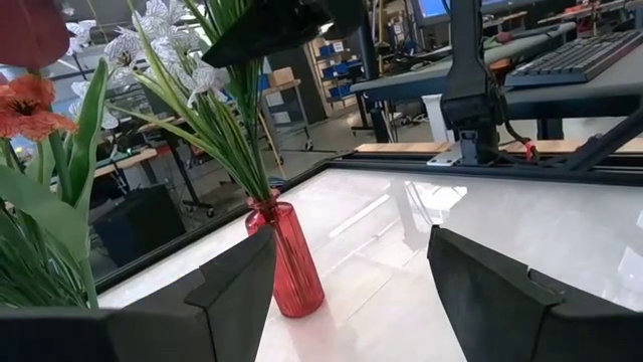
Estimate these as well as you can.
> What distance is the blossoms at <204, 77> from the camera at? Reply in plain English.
Seen from the camera, the blossoms at <204, 77> lies at a depth of 0.255 m.
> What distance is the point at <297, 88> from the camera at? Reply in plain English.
Seen from the camera, the point at <297, 88> lies at a depth of 4.503 m.
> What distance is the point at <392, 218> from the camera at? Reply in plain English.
Seen from the camera, the point at <392, 218> lies at a depth of 0.481 m.
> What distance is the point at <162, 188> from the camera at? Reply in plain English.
Seen from the camera, the point at <162, 188> lies at a depth of 2.638 m.
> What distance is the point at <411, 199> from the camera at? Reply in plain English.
Seen from the camera, the point at <411, 199> lies at a depth of 0.517 m.
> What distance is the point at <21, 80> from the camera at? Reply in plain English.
Seen from the camera, the point at <21, 80> lies at a depth of 0.137 m.
